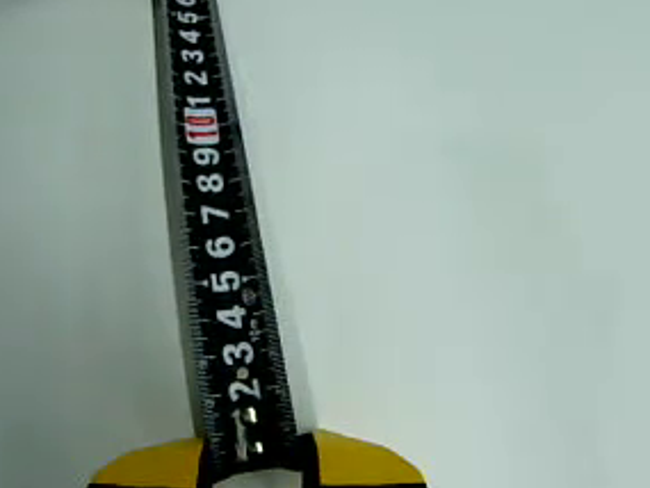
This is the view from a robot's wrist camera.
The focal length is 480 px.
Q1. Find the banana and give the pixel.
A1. There isn't a banana in this view.

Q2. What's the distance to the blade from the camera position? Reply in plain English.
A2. Relative to the camera, the blade sits at a depth of 134 mm.

